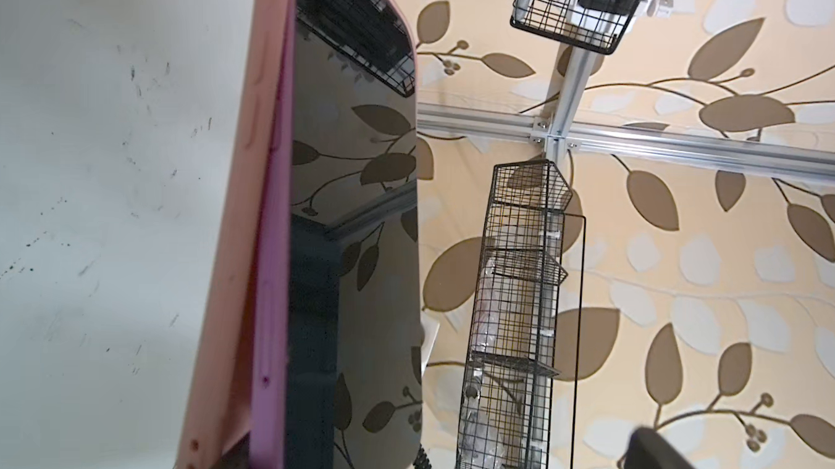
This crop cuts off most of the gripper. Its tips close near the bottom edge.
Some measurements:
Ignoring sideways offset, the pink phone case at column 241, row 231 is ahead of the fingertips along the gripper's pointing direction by 13 millimetres.
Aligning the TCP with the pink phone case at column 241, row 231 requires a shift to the left.
